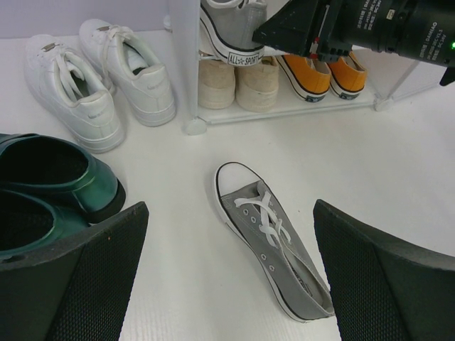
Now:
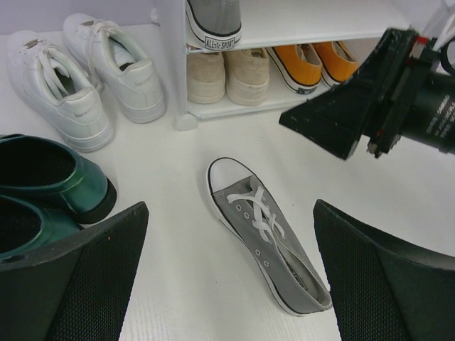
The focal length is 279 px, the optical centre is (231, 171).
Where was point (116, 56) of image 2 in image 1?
[130, 60]
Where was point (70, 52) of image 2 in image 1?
[85, 55]
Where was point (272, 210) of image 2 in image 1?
[279, 215]
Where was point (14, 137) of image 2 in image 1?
[29, 136]
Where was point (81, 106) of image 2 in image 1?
[95, 108]
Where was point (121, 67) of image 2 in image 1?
[134, 72]
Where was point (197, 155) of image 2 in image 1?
[205, 159]
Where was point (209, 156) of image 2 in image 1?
[217, 160]
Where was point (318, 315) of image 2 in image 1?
[323, 321]
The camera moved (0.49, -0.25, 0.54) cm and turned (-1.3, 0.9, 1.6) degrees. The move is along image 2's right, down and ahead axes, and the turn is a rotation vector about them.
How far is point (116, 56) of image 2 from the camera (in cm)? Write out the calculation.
Same point in image 1: (130, 60)
Lens distortion: small
With the camera's turn undone = (130, 60) rotated by (1.3, -0.9, -1.6) degrees = (121, 55)
Shift in x = 121 − 116 = 5 px, too small to triangulate
Depth by eye ≈ 45.4 cm
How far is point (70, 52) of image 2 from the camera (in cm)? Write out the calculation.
Same point in image 1: (85, 55)
Lens distortion: small
With the camera's turn undone = (85, 55) rotated by (1.3, -0.9, -1.6) degrees = (75, 51)
Shift in x = 75 − 70 = 5 px, too small to triangulate
Depth by eye ≈ 51.3 cm
